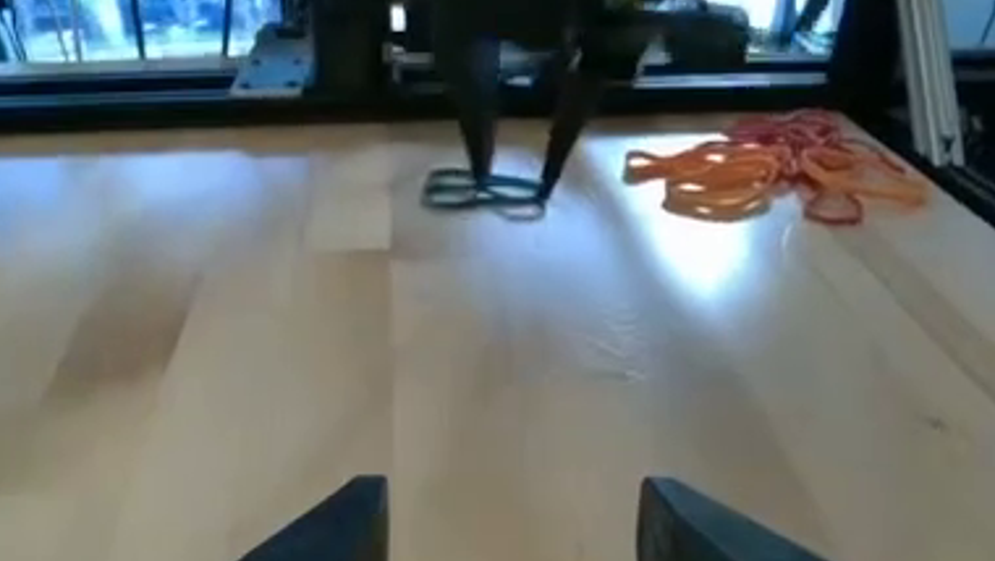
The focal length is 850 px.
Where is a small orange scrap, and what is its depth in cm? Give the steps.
Pixel: (786, 150)
Edge pixels: (624, 167), (907, 167)
Apparent span = 907 - 624 = 283 px
Actual span ~ 16.7 cm
Distance from the camera = focal length * actual span / apparent span = 850 * 16.7 / 283 = 50.2 cm
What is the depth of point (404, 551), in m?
0.264
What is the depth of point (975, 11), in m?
3.004
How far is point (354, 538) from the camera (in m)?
0.084
